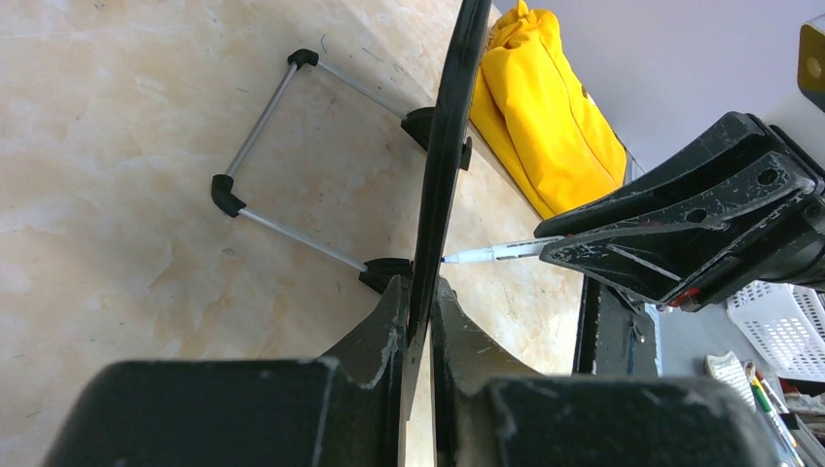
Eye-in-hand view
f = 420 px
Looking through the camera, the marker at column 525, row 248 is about 24.7 centimeters away.
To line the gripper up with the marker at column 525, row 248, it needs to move 6.2 centimeters to the right.
